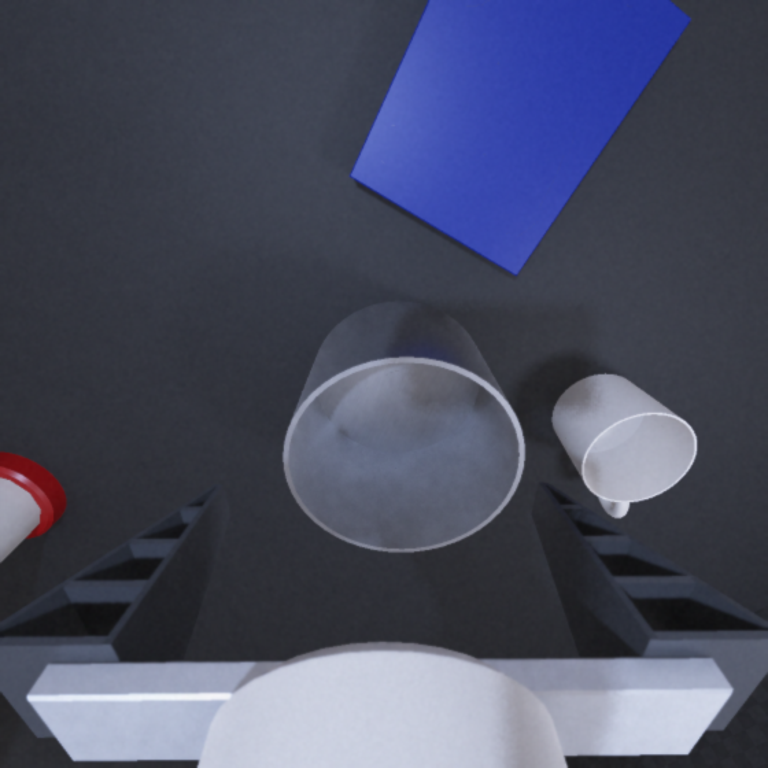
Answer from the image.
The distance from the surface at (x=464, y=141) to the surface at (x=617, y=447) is 0.275 metres.
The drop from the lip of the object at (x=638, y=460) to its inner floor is 0.057 metres.
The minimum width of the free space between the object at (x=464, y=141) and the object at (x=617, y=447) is 0.115 metres.
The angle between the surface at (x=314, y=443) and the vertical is 0°.
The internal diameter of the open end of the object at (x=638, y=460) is 0.076 metres.
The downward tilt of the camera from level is 63°.
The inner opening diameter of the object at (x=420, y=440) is 0.135 metres.
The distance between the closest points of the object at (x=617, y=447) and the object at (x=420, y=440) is 0.062 metres.
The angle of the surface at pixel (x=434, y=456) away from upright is 1°.
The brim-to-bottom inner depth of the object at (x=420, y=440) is 0.106 metres.
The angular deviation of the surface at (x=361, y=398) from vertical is 90°.
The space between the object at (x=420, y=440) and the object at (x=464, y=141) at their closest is 0.049 metres.
